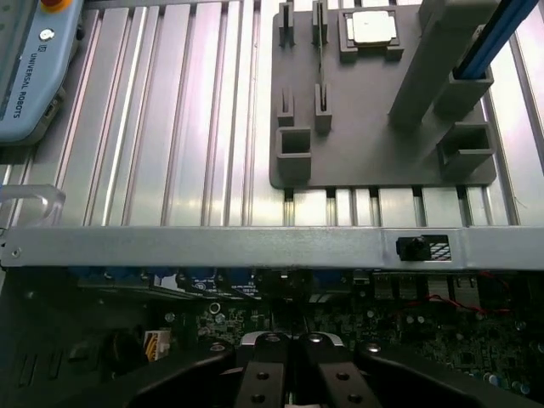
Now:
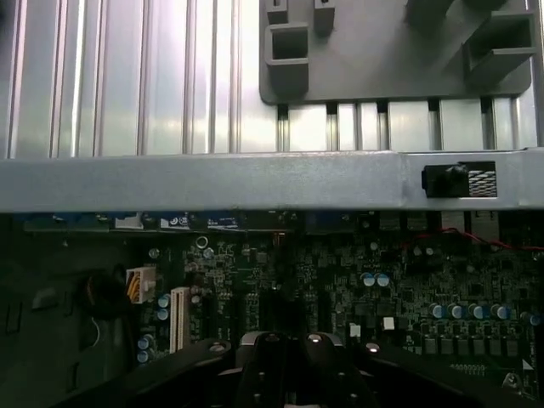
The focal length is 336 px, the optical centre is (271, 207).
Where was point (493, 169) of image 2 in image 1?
[446, 241]
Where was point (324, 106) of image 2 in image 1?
[324, 191]
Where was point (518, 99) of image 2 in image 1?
[487, 188]
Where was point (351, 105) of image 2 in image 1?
[347, 191]
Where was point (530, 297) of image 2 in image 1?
[519, 365]
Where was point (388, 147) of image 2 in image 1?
[380, 224]
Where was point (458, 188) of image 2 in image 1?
[422, 253]
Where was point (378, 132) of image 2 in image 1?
[371, 212]
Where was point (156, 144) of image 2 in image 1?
[178, 220]
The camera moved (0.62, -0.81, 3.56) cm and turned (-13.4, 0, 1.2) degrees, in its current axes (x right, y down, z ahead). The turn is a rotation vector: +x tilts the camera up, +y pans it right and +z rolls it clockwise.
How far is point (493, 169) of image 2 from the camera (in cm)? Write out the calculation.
Same point in image 1: (446, 241)
Lens distortion: small
With the camera's turn undone = (446, 241) rotated by (13.4, 0, -1.2) degrees = (447, 158)
Disparity in x = 447 − 493 = -46 px
Pixels from centre = 447 − 271 = 176 px
Depth = (focal length × move right − pixels from centre × move ahead) / disparity = (336 × 0.62 − 176 × 3.56) / (-46) = (208.32 − 626.56) / (-46) = -418.24 / (-46) = 9.1 cm
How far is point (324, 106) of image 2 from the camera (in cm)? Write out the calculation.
Same point in image 1: (324, 191)
Lens distortion: small
With the camera's turn undone = (324, 191) rotated by (13.4, 0, -1.2) degrees = (325, 109)
Disparity in y = 109 − 106 = 3 px, too small to triangulate
Estimated depth ≈ 27.0 cm
